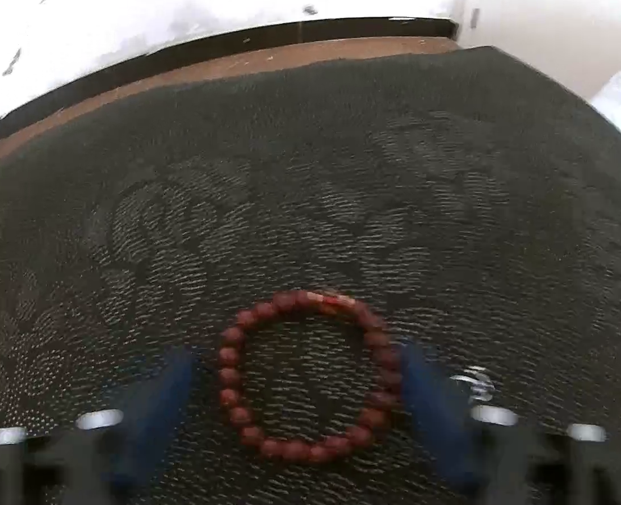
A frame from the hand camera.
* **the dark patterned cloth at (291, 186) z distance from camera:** 17 centimeters
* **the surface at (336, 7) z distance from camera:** 119 centimeters
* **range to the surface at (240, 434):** 10 centimeters
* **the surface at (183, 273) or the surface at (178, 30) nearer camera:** the surface at (183, 273)
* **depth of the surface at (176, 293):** 13 centimeters
